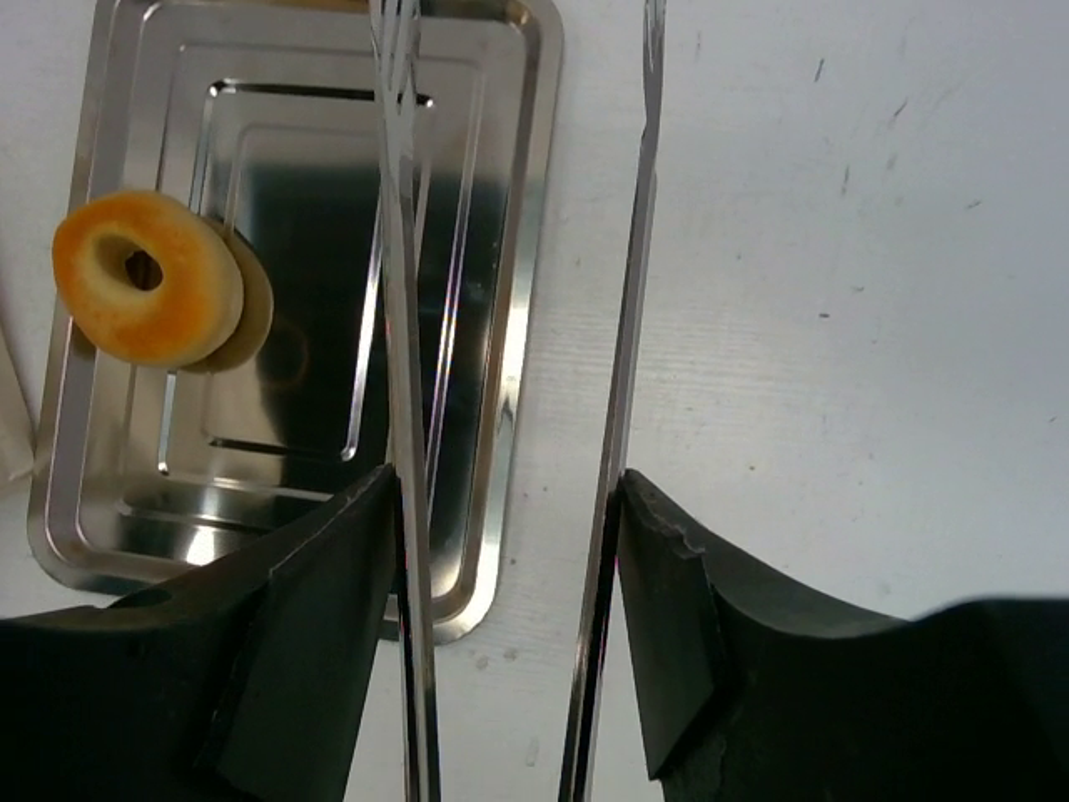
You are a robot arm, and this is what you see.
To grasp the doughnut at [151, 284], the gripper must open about 3 inches.
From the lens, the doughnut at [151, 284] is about 13 inches away.
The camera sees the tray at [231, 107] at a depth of 14 inches.
